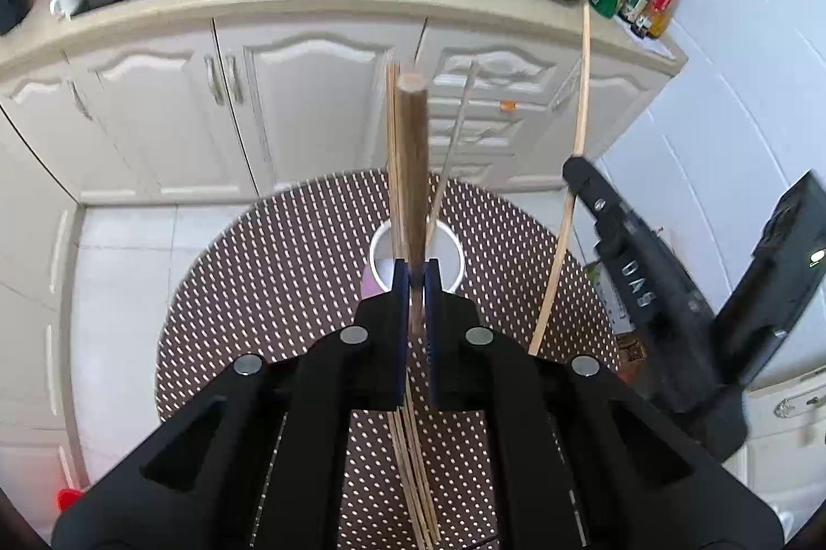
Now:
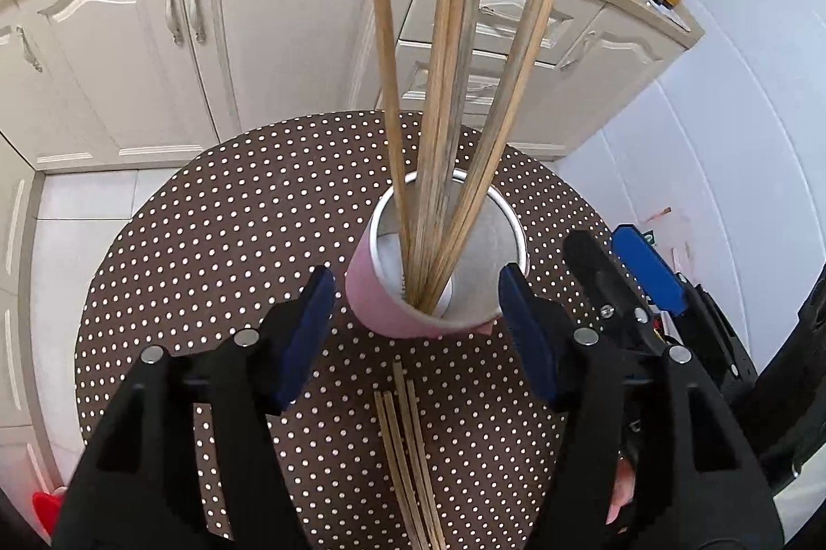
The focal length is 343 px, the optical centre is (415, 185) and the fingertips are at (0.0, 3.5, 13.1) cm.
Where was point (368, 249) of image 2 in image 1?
[368, 271]
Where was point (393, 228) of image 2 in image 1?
[386, 255]
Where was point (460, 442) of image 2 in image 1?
[447, 445]
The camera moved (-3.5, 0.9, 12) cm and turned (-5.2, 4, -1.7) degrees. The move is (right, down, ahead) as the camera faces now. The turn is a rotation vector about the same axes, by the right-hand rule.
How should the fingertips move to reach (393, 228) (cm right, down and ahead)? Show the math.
Match in image 1: (386, 255)
Lens distortion: too large to triangulate
Depth ≈ 17.1 cm
Right of the camera = (x − centre x) × depth / focal length = (393 − 415) × 17.1 / 343 = -1.1 cm
Down from the camera = (y − centre y) × depth / focal length = (228 − 185) × 17.1 / 343 = 2.1 cm
Offset = (right, down, depth) − fingertips = (-1.1, 2.1, 17.1) − (0.0, 3.5, 13.1) = (-1.1, -1.4, 4.0) cm
If I closed now, would that point be between the fingertips? no
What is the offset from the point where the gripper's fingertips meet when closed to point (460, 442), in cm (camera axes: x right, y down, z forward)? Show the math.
Match in image 1: (447, 445)
Lens distortion: too large to triangulate
Depth ≈ 19.8 cm
Right of the camera ≈ 3.3 cm
Down from the camera ≈ 19.0 cm
Offset = (right, down, depth) − fingertips = (3.3, 19.0, 19.8) − (0.0, 3.5, 13.1) = (3.3, 15.5, 6.7) cm
If I closed now, would that point be between the fingertips? no
